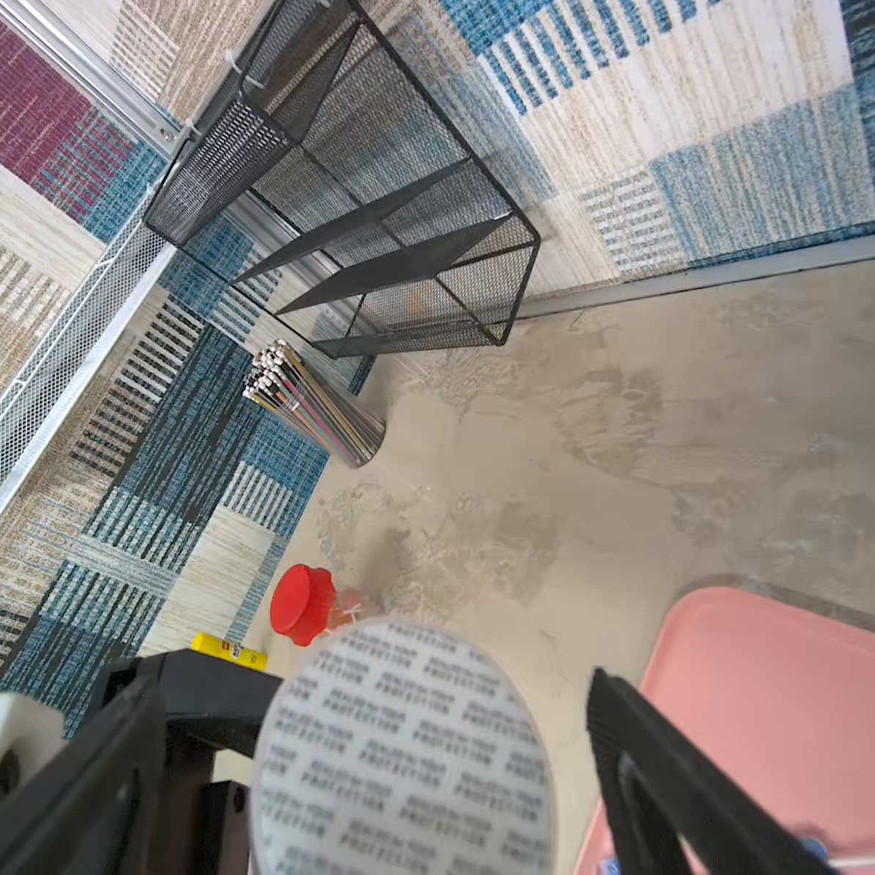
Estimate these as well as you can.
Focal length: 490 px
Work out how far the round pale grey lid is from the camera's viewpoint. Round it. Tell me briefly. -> About 8 centimeters.
